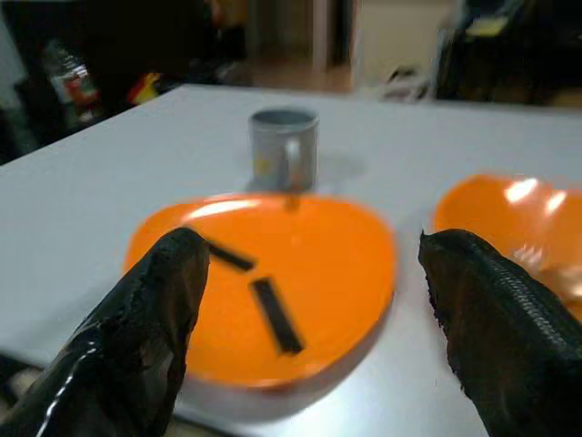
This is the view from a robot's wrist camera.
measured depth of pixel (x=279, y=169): 39.8 cm.
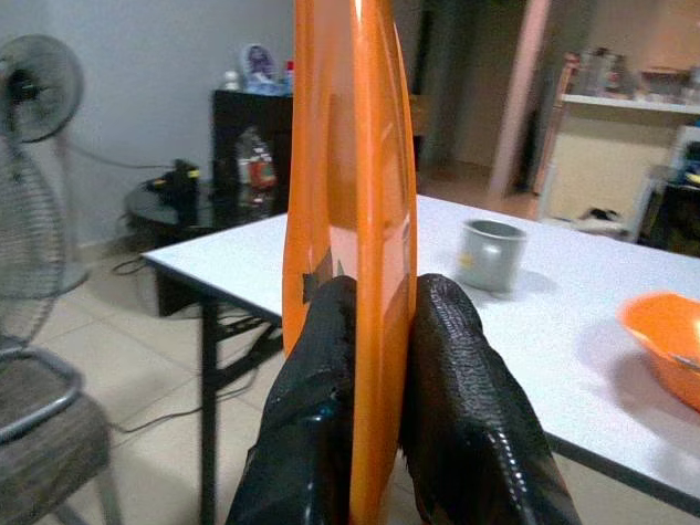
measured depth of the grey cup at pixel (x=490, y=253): 54.9 cm.
